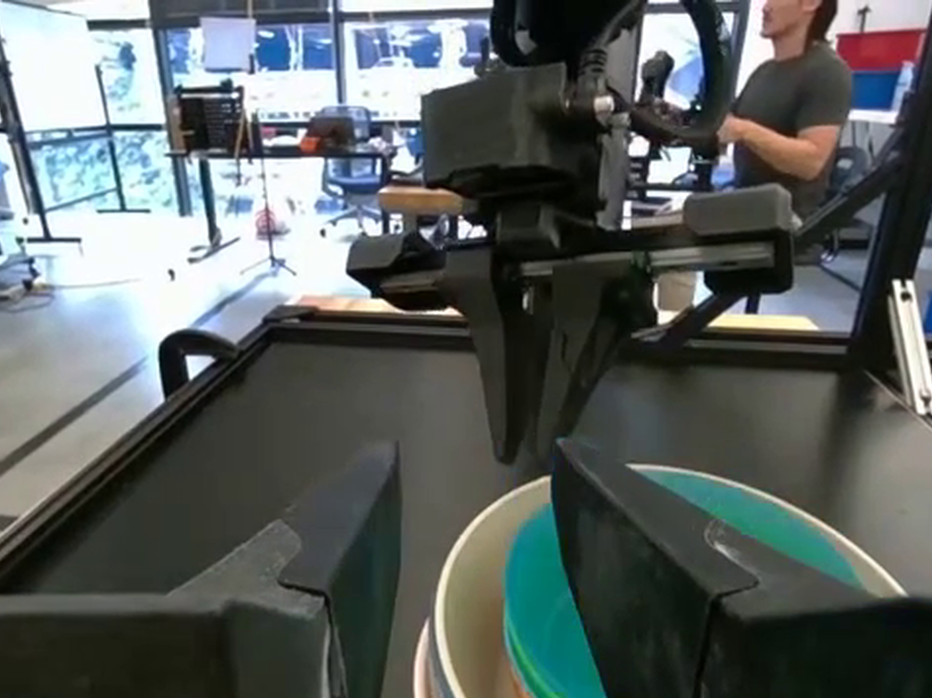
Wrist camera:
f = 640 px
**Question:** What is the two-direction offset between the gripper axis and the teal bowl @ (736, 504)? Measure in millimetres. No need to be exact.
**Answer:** right: 124, down: 94

